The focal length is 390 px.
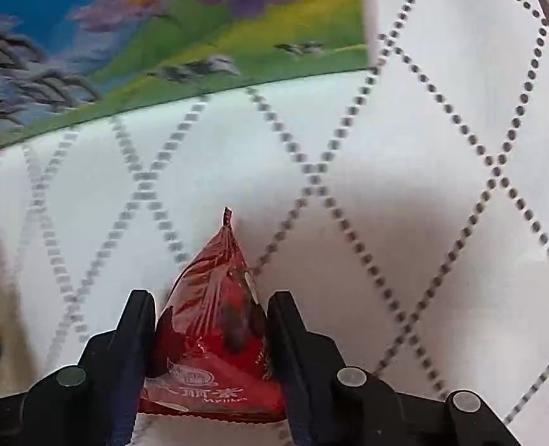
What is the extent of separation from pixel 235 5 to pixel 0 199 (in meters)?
0.168

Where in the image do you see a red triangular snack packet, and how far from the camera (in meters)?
[215, 345], 0.092 meters

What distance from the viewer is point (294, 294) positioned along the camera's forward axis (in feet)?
0.413

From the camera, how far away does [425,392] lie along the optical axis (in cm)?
11.2

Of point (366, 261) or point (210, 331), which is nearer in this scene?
point (210, 331)

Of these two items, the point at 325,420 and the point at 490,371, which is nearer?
the point at 325,420

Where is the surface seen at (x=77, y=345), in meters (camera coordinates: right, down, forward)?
(-0.081, 0.053, 0.145)

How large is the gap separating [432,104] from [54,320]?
0.176 m

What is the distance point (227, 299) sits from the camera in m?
0.101

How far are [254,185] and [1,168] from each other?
5.94 inches

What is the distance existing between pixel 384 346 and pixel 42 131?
17.5 cm

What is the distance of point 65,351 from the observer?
0.484 ft

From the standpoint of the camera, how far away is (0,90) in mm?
120

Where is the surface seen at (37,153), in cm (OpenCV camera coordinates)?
(-11.6, -3.4, 16.6)

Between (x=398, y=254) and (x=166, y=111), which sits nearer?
(x=398, y=254)

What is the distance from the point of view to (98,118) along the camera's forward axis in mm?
155

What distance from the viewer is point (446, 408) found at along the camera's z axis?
0.244ft

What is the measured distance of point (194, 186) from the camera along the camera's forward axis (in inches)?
5.46
